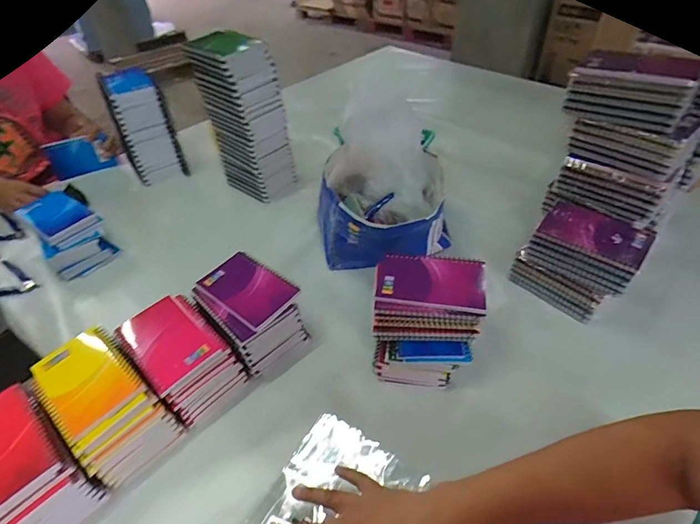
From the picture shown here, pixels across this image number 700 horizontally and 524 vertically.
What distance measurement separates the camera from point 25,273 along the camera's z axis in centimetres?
74.9

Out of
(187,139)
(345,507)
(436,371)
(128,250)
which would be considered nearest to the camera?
(345,507)

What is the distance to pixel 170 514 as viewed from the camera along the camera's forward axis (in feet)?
1.49

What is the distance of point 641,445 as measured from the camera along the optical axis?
0.33m

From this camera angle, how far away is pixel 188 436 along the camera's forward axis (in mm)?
511

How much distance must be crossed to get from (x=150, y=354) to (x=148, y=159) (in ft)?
1.92

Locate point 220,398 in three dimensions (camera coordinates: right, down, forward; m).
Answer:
(-0.166, 0.175, 0.533)

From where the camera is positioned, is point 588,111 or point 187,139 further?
point 187,139

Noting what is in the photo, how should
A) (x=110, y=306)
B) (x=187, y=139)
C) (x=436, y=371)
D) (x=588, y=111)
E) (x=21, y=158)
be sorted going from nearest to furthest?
(x=436, y=371)
(x=588, y=111)
(x=110, y=306)
(x=187, y=139)
(x=21, y=158)

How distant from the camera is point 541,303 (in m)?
0.63

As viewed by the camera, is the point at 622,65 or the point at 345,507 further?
the point at 622,65

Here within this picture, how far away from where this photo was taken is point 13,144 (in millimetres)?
1089

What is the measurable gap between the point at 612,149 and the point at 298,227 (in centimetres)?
52.1

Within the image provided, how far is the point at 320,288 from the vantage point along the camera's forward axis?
28.73 inches

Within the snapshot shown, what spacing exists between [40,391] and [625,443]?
1.939 ft

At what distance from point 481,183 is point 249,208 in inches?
18.53

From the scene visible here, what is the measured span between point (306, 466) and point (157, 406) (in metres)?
0.18

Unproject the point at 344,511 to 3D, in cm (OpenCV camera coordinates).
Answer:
(-0.5, 21.4, 35.6)

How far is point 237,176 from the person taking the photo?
0.88m

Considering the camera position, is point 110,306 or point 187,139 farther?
point 187,139

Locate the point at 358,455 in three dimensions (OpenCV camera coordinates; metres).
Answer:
(0.009, 0.222, 0.475)

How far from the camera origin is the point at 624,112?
53.9 centimetres

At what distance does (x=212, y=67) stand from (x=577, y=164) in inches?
23.81
